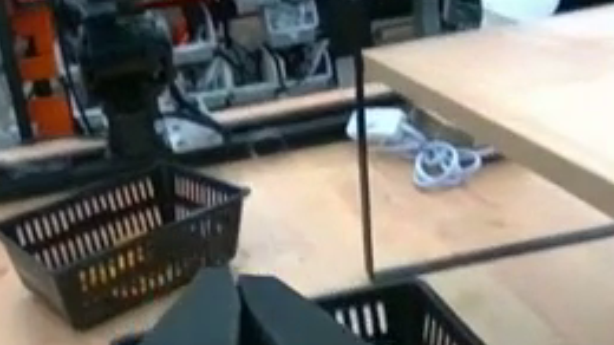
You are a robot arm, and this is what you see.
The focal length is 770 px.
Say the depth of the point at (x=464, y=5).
It's 261.5 cm away.
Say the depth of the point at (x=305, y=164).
It's 70.0 cm away.
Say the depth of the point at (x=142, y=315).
It's 47.8 cm away.
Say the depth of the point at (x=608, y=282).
It's 47.3 cm away.
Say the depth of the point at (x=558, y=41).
It's 41.2 cm away.
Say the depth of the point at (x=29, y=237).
It's 52.1 cm away.
